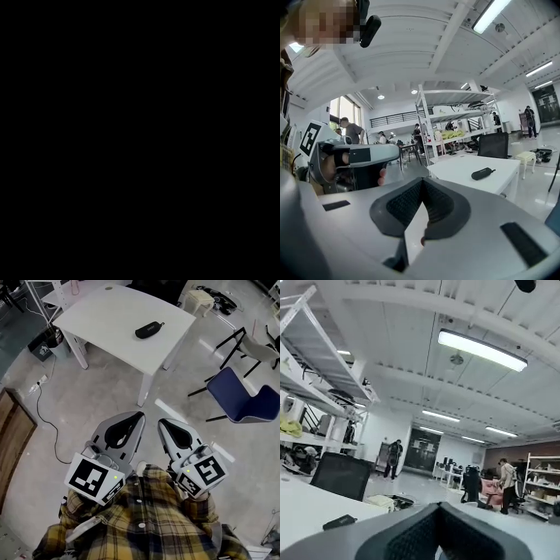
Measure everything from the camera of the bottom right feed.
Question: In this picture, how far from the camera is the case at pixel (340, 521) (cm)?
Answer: 47.2 cm

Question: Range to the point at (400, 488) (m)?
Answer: 4.032 m

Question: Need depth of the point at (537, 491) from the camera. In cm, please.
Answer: 316.6 cm

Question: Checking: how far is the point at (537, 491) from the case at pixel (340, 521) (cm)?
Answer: 486.0 cm

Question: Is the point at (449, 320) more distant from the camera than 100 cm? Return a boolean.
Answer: True

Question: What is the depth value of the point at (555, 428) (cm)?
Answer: 305.1 cm

